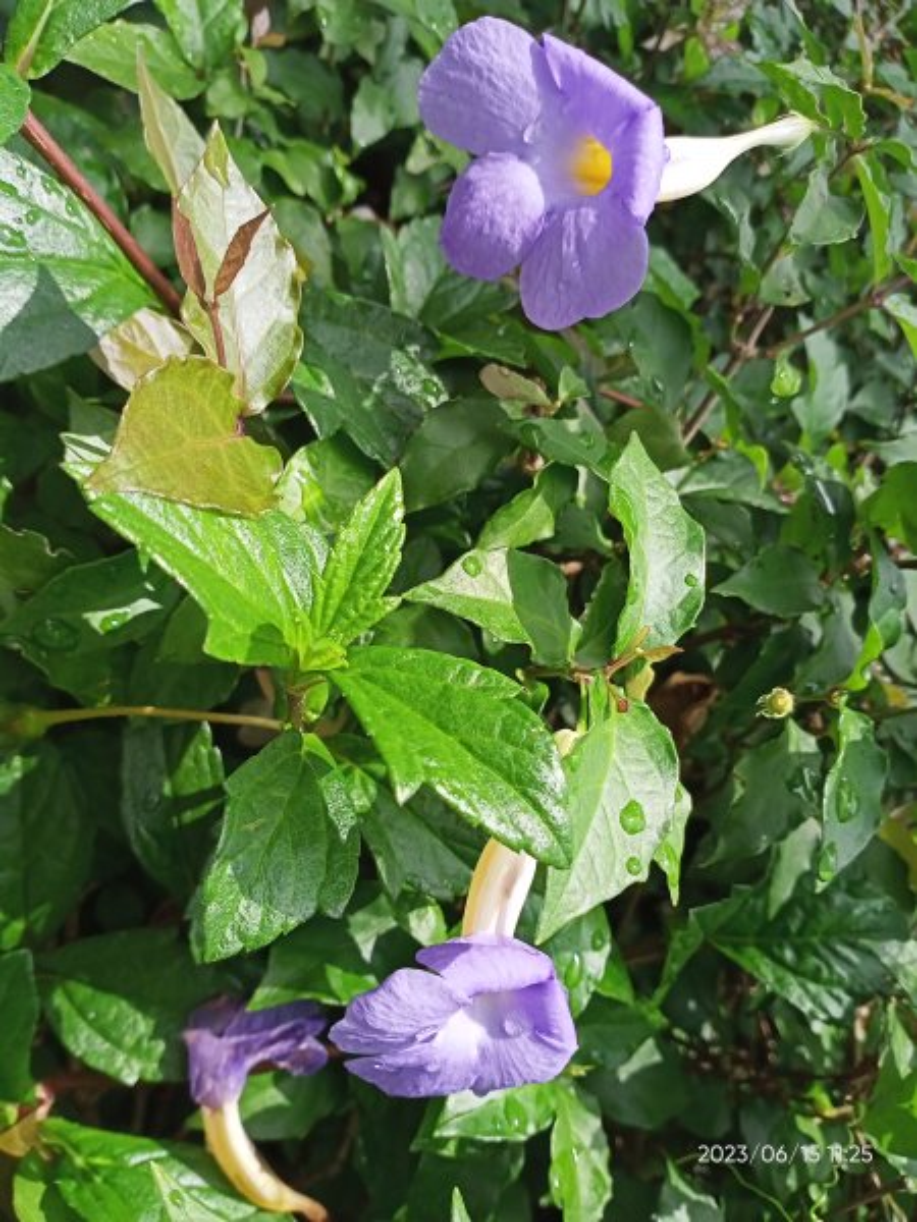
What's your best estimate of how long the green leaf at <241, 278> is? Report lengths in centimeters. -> About 4.2 centimeters.
